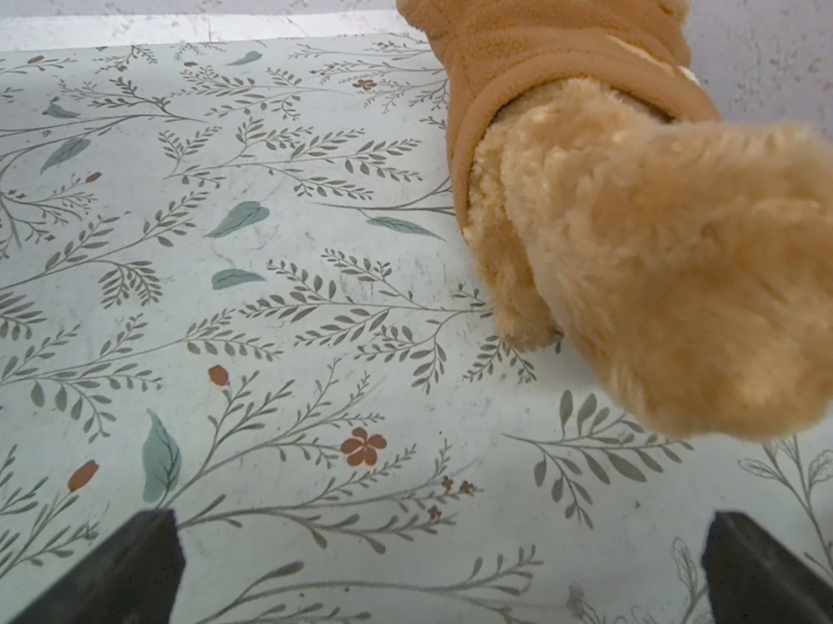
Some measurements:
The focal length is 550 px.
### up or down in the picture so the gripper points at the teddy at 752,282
up

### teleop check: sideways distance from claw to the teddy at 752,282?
5.4cm to the right

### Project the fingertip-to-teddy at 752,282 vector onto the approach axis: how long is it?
about 2.1cm

